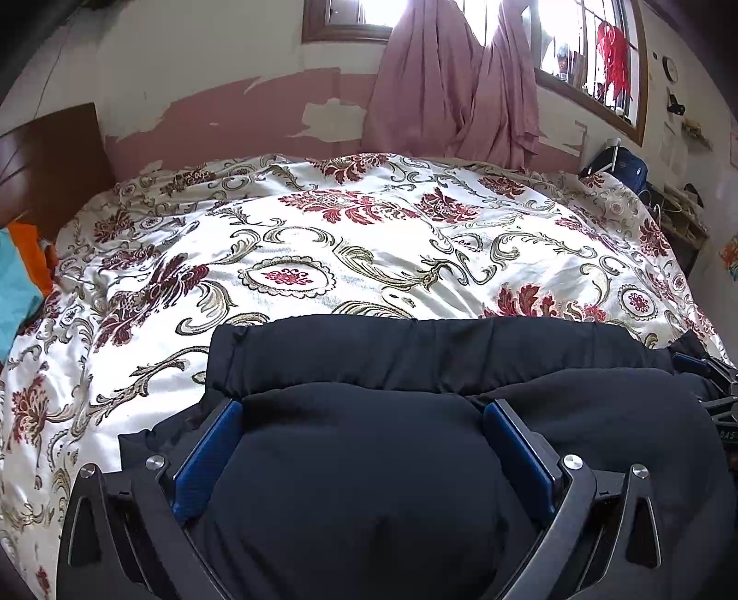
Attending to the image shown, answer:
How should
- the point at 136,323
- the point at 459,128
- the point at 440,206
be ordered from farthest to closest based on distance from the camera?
1. the point at 459,128
2. the point at 440,206
3. the point at 136,323

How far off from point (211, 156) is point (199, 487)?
1128 mm

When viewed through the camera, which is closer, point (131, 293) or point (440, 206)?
point (131, 293)

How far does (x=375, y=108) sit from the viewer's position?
76.5 cm

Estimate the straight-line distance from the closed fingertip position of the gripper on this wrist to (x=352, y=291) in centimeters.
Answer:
12.9

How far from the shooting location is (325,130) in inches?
32.66

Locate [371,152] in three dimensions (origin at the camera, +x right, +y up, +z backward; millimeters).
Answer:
(24, 595, -879)

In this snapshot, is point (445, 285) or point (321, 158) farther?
point (321, 158)

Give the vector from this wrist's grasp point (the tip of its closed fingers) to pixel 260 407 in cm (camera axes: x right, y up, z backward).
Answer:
(-4.8, -0.5, 0.8)

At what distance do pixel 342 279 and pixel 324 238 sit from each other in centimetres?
7.1

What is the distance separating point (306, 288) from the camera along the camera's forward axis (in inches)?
9.09

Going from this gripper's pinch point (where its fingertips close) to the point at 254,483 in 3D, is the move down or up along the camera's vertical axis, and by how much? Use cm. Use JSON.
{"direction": "down", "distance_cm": 2.6}

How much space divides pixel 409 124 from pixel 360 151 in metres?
0.203

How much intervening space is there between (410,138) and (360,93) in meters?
0.246

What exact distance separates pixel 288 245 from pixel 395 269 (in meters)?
0.112

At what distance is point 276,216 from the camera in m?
0.323

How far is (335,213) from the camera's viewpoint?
33.8 cm

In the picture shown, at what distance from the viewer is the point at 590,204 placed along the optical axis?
76.1cm

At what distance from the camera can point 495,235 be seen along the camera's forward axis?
392 mm

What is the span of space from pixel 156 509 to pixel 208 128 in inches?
45.06

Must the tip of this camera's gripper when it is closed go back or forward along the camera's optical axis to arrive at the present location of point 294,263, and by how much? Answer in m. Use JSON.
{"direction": "forward", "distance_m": 0.124}

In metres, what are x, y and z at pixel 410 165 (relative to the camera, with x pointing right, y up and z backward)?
(0.119, 0.401, -0.646)

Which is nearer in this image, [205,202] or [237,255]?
[237,255]

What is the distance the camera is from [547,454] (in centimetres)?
7.0

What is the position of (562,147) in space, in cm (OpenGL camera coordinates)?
(88.1, 77.3, -85.8)

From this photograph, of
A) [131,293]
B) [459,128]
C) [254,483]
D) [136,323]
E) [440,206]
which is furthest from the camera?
[459,128]

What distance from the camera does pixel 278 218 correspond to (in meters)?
0.321
